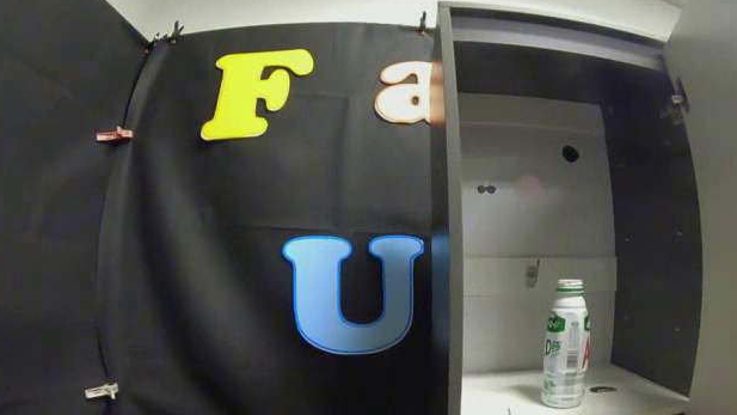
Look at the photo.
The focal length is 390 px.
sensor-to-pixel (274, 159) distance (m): 0.935
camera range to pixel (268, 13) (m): 1.064
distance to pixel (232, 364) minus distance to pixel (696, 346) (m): 0.450
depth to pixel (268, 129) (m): 0.957
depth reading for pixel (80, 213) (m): 0.738
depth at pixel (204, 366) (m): 0.805
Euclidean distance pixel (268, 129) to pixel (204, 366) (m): 0.694
